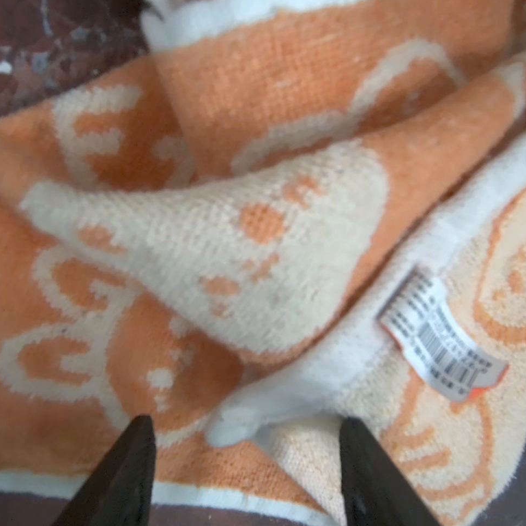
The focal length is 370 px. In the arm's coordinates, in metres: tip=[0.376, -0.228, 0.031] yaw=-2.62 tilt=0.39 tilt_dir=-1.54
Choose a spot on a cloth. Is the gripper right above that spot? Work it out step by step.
Cloth: at (289, 203)
Going straight down, the gripper lands at: (233, 392)
Offset right in the image ~ 0.002 m
Offset up in the image ~ 0.059 m
Image right, in the arm's axes = (cos(yaw), sin(yaw)) = (cos(-2.62), sin(-2.62)) = (-0.867, -0.498)
Image up, in the arm's axes = (-sin(yaw), cos(yaw)) = (0.498, -0.867)
Move = offset right * image right + offset up * image up = 0.002 * (-0.867, -0.498) + 0.059 * (0.498, -0.867) = (0.028, -0.052) m
New position = tip + move = (0.376, -0.228) + (0.028, -0.052) = (0.404, -0.280) m
Length of the move = sqrt(0.028**2 + (-0.052)**2) = 0.059 m
Lined up (within 0.02 m)? 0.059 >= 0.02, so no
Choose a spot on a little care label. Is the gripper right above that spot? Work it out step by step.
Little care label: at (445, 357)
Going straight down, the gripper lands at: (233, 392)
Offset right in the image ~ 0.048 m
Offset up in the image ~ 0.021 m
Image right, in the arm's axes = (cos(yaw), sin(yaw)) = (cos(-2.62), sin(-2.62)) = (-0.867, -0.498)
Image up, in the arm's axes = (-sin(yaw), cos(yaw)) = (0.498, -0.867)
Move = offset right * image right + offset up * image up = 0.048 * (-0.867, -0.498) + 0.021 * (0.498, -0.867) = (-0.031, -0.042) m
New position = tip + move = (0.376, -0.228) + (-0.031, -0.042) = (0.345, -0.270) m
Length of the move = sqrt((-0.031)**2 + (-0.042)**2) = 0.052 m
Lined up (within 0.02 m)? 0.052 >= 0.02, so no
